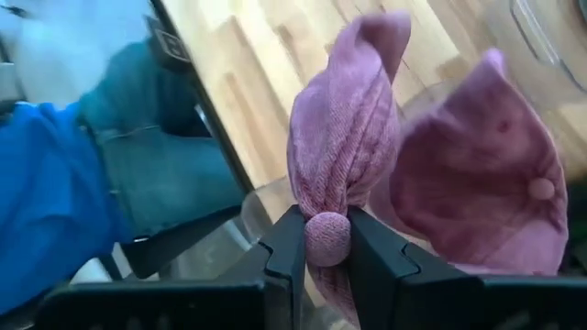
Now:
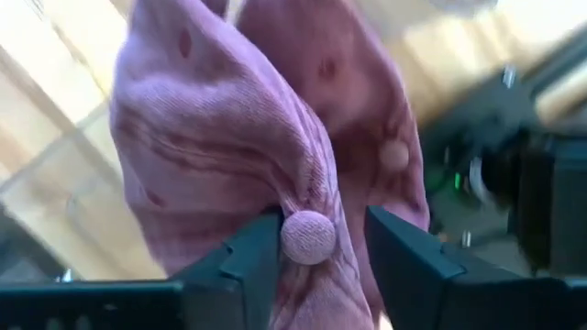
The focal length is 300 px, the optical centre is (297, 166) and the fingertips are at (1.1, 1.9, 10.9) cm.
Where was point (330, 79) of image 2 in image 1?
[503, 132]
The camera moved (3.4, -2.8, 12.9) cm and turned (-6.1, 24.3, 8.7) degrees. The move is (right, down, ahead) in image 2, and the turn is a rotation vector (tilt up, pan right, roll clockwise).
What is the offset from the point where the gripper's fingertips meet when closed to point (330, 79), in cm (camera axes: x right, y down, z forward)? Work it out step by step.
Match in image 1: (503, 132)
Lens distortion: small, but there's too little parallax to triangulate reliably
Depth ≈ 13.0 cm
Right of the camera = (x - centre x) · depth / focal length = (330 - 297) · 13.0 / 300 = 1.4 cm
Down from the camera = (y - centre y) · depth / focal length = (79 - 166) · 13.0 / 300 = -3.8 cm
Offset = (right, down, depth) - fingertips = (1.4, -3.8, 13.0) - (1.1, 1.9, 10.9) = (0.3, -5.7, 2.1) cm
Would closing now pinch that exact spot? no
